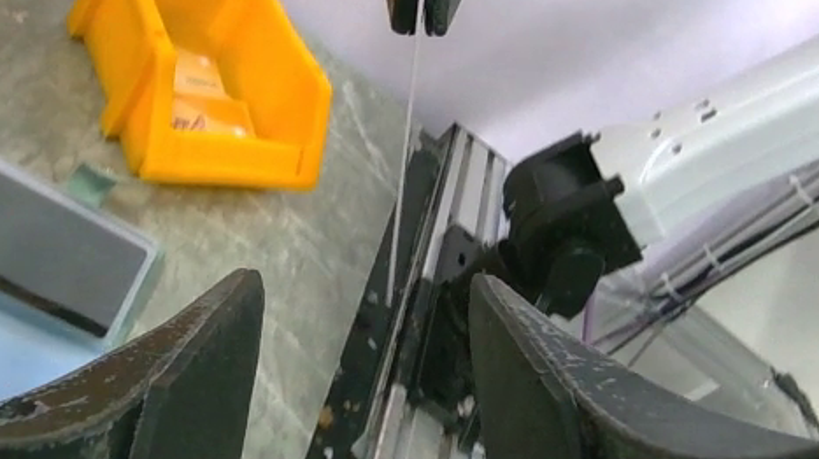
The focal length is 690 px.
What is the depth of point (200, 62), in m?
0.49
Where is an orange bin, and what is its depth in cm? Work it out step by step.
Location: (170, 2)
Edges: (70, 26), (331, 102)
Span in pixels = √((331 − 70)² + (102 − 26)²) = 272 px
True span ≈ 17.5 cm
Depth = focal length × true span ÷ span in pixels = 690 × 17.5 ÷ 272 = 44.4 cm
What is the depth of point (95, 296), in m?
0.31
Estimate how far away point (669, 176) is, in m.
0.38
